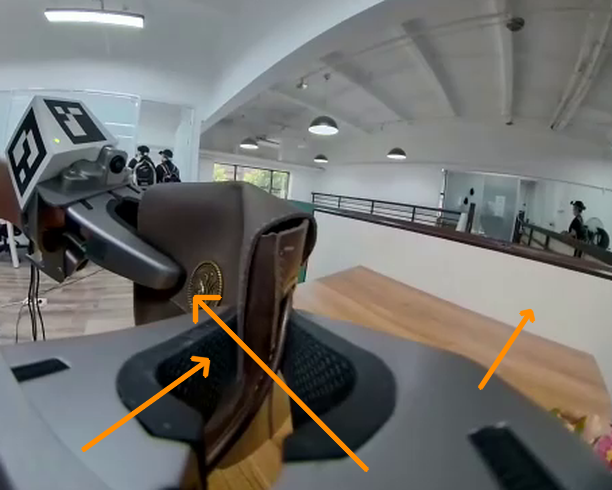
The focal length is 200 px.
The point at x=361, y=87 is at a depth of 3.78 m.
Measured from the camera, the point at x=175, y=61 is 2.07 m away.
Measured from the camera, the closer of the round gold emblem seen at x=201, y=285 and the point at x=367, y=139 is the round gold emblem seen at x=201, y=285.
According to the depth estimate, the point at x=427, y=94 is 3.81 m from the camera.
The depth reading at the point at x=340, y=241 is 1.09 m.
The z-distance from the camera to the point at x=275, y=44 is 1.31 m.
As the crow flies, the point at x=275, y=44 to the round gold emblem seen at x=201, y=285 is 2.21 m.
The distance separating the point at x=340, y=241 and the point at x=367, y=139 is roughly 6.27 m.
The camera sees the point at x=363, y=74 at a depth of 3.42 m.
